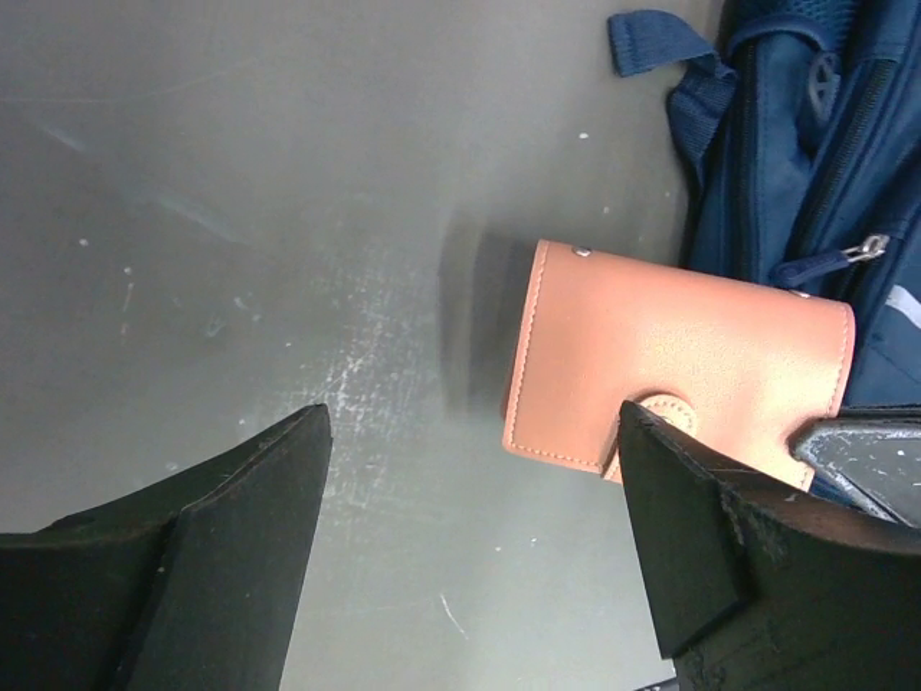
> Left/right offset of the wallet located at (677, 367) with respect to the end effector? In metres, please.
right by 0.067 m
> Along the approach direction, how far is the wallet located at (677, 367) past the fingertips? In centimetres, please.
roughly 3.3 cm
